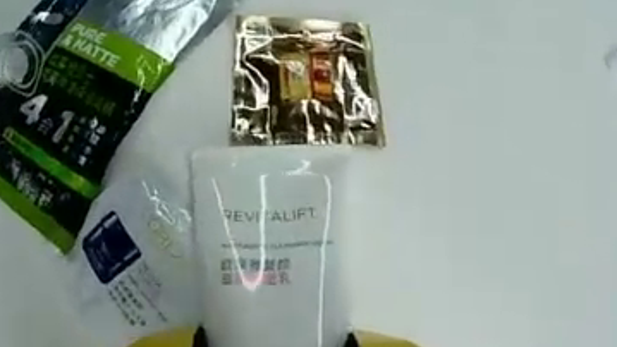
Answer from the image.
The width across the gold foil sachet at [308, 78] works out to 6.3 cm.
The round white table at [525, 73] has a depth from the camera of 16.0 cm.
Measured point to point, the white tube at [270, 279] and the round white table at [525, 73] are 17.0 cm apart.
